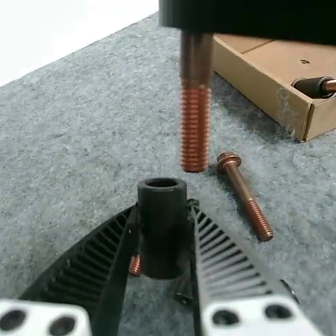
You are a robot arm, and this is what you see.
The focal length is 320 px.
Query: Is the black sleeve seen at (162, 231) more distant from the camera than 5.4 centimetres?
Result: yes
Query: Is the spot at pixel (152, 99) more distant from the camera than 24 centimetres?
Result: yes
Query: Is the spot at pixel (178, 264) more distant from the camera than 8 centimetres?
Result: yes
